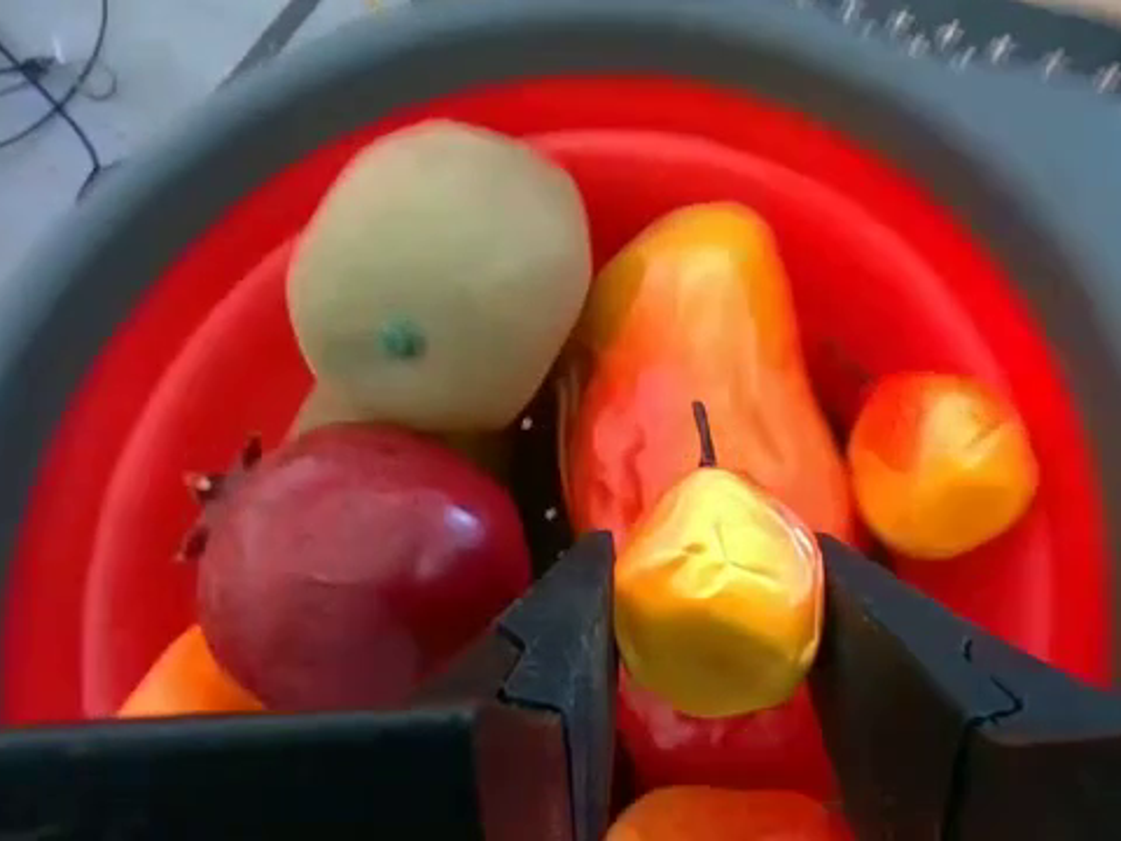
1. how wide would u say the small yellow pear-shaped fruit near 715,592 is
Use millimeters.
The small yellow pear-shaped fruit near 715,592: about 24 mm.
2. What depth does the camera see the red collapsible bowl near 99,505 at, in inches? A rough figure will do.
The camera is 5 in from the red collapsible bowl near 99,505.
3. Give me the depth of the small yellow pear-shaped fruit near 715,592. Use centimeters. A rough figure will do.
The small yellow pear-shaped fruit near 715,592 sits about 8 cm away.
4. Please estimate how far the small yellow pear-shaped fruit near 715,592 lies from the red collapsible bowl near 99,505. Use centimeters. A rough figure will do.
Somewhere around 12 cm.
